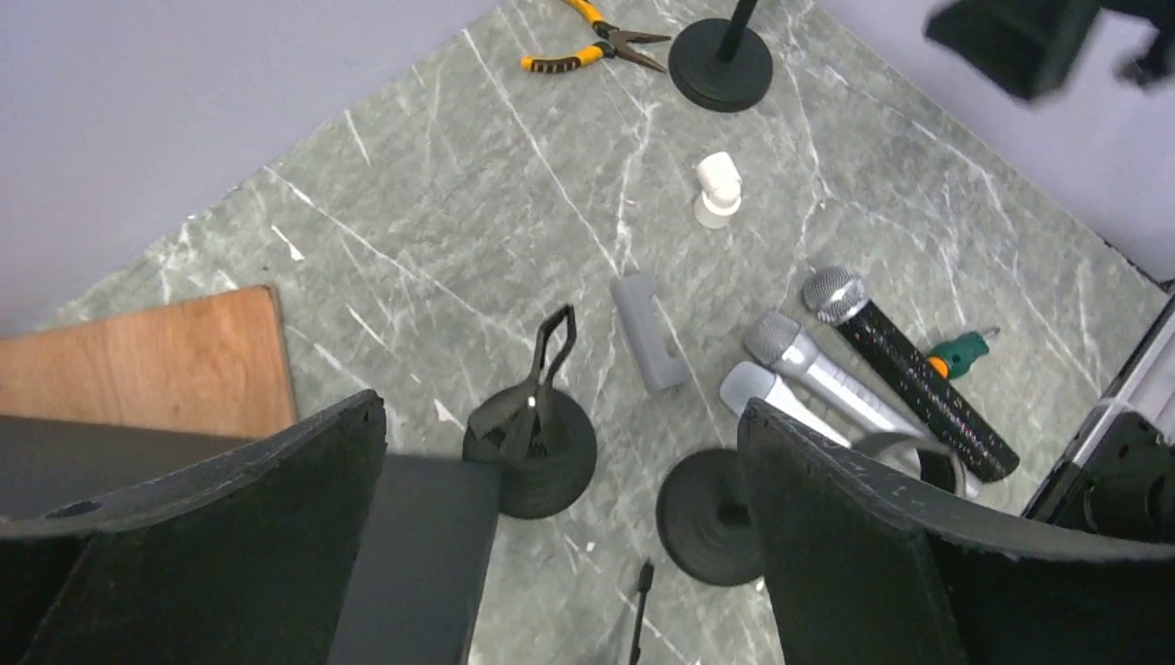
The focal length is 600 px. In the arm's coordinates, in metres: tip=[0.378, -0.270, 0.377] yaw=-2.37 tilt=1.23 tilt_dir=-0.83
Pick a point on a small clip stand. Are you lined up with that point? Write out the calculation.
Small clip stand: at (528, 432)
Where the gripper would land if lowered straight down: (534, 504)
Error right in the picture ≈ -0.007 m
Error up in the picture ≈ 0.020 m
Picture right, in the arm's axes = (cos(yaw), sin(yaw)) = (cos(-2.37), sin(-2.37)) = (-0.717, -0.697)
Picture up, in the arm's axes = (-sin(yaw), cos(yaw)) = (0.697, -0.717)
Move = error right * picture right + error up * picture up = -0.007 * (-0.717, -0.697) + 0.020 * (0.697, -0.717) = (0.019, -0.009) m
New position = tip + move = (0.378, -0.270) + (0.019, -0.009) = (0.397, -0.279) m
Distance to move = sqrt(0.019^2 + (-0.009)^2) = 0.021 m
Lined up (within 0.02 m)? 0.021 >= 0.02, so no
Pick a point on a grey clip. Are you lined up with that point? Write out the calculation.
Grey clip: at (663, 367)
Where the gripper would land if lowered straight down: (534, 504)
Error right in the picture ≈ 0.104 m
Error up in the picture ≈ 0.115 m
Picture right, in the arm's axes = (cos(yaw), sin(yaw)) = (cos(-2.37), sin(-2.37)) = (-0.717, -0.697)
Picture up, in the arm's axes = (-sin(yaw), cos(yaw)) = (0.697, -0.717)
Move = error right * picture right + error up * picture up = 0.104 * (-0.717, -0.697) + 0.115 * (0.697, -0.717) = (0.006, -0.155) m
New position = tip + move = (0.378, -0.270) + (0.006, -0.155) = (0.384, -0.425) m
Distance to move = sqrt(0.006^2 + (-0.155)^2) = 0.155 m
Lined up (within 0.02 m)? 0.155 >= 0.02, so no
